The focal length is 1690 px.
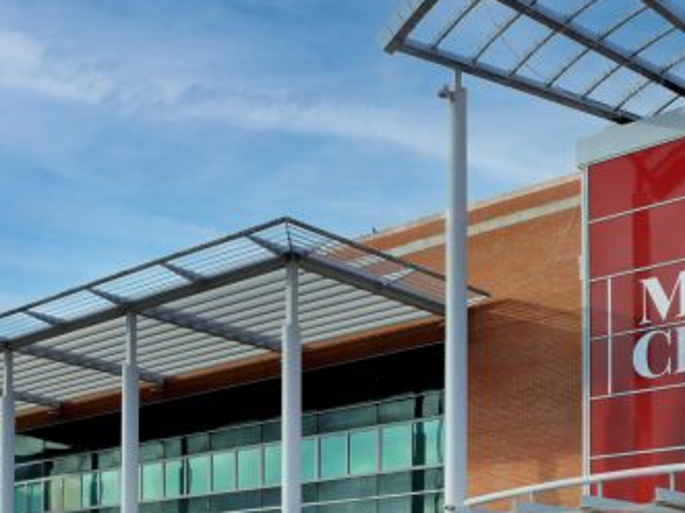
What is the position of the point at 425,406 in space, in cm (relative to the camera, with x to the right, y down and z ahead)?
(185, 336, 3782)

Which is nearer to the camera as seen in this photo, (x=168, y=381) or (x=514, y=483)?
(x=514, y=483)

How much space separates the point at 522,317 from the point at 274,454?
29.6 feet

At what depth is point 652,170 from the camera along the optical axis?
32.0 meters

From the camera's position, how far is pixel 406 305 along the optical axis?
37.3 metres

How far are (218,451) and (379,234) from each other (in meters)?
7.79

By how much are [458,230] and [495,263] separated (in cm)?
461

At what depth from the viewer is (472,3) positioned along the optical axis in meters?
29.6

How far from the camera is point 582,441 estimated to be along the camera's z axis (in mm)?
33103

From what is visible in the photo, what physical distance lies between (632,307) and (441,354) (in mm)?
6819

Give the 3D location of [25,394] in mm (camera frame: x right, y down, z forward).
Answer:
(-8971, 3918, 48834)

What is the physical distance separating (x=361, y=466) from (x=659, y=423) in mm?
10109

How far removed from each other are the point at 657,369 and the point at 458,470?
4.15 meters

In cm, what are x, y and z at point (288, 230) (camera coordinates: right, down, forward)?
(-107, -52, 3414)

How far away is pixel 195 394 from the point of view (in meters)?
44.9

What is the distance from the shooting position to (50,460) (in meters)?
50.6

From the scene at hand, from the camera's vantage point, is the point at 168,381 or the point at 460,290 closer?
the point at 460,290

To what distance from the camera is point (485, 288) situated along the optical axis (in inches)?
1439

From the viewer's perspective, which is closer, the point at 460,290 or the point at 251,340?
the point at 460,290

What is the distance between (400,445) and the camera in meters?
38.2

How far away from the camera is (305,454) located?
41.1m
